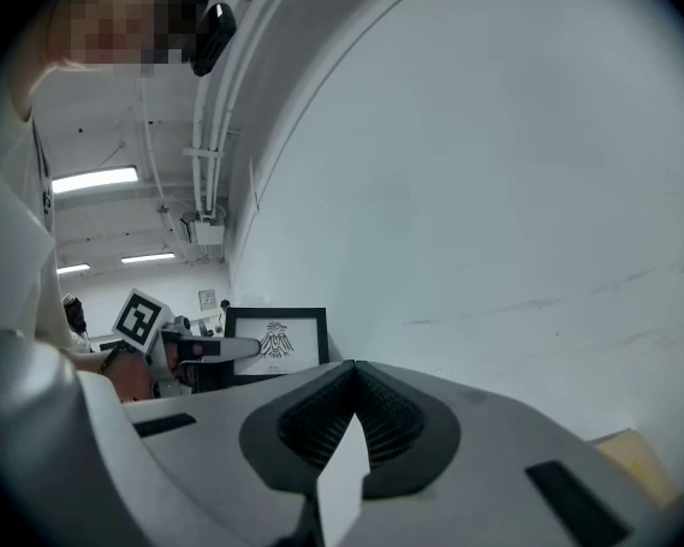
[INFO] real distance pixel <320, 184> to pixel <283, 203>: 40 centimetres.
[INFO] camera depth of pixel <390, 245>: 46 centimetres.
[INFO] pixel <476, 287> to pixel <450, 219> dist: 15 centimetres.
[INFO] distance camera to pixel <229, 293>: 456 centimetres.
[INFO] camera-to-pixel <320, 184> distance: 68 centimetres.
